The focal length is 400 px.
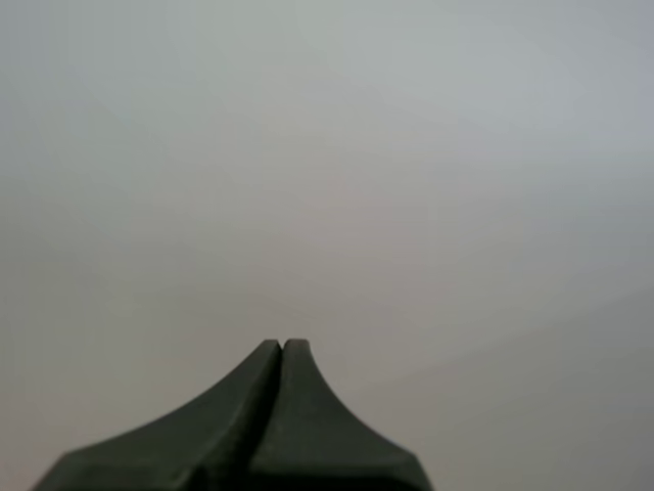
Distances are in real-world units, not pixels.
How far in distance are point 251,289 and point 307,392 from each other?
0.359 metres

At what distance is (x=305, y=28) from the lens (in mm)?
401

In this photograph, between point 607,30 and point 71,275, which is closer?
point 607,30

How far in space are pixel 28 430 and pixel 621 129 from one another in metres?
0.758

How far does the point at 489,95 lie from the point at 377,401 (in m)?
0.334

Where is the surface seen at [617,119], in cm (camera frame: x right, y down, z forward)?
(27.5, -12.5, 37.4)

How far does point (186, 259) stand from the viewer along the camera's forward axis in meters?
0.436

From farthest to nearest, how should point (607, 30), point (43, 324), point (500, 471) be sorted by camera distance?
point (43, 324) → point (500, 471) → point (607, 30)

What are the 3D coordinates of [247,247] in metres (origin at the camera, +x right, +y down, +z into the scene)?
(-0.087, -0.003, 0.425)

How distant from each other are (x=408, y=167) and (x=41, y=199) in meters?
0.417

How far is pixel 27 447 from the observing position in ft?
1.652

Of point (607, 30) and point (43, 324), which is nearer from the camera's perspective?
point (607, 30)

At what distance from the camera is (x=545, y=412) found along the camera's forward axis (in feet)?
1.322

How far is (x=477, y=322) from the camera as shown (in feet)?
1.319

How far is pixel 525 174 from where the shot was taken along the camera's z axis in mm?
385

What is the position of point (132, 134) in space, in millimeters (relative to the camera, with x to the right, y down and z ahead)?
(-215, -126, 429)

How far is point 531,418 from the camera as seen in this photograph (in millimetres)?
406

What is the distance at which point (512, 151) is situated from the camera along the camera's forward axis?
0.385 m

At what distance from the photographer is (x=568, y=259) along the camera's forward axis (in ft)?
1.267

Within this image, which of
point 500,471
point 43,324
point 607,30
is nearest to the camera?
point 607,30

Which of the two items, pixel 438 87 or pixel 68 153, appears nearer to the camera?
pixel 438 87

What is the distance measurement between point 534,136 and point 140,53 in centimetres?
41.7

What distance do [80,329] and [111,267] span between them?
0.091 m
